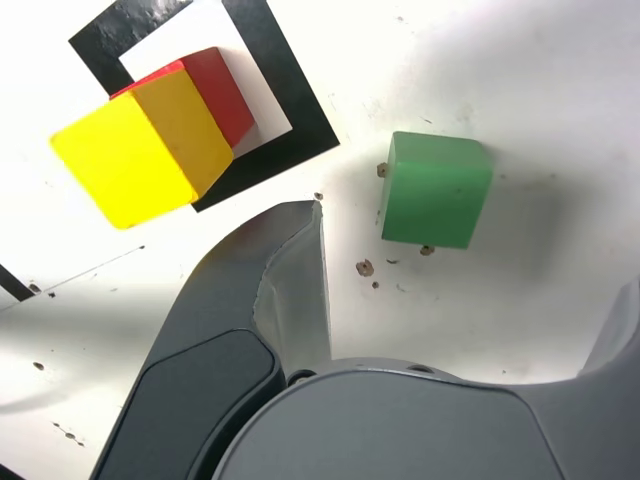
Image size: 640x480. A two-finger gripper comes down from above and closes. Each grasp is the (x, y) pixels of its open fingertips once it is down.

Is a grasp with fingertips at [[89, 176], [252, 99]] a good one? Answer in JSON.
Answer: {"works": true}

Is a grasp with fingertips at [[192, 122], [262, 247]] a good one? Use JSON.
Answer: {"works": false, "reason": "finger_hits_object"}

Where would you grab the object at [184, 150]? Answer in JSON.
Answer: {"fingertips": [[79, 75], [240, 196]]}

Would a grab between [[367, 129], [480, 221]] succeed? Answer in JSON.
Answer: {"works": true}

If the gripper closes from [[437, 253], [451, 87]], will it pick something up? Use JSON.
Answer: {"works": true}

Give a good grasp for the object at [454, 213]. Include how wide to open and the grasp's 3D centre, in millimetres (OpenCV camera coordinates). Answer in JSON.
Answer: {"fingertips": [[340, 177], [518, 181]], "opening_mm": 86, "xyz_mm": [55, -30, 194]}

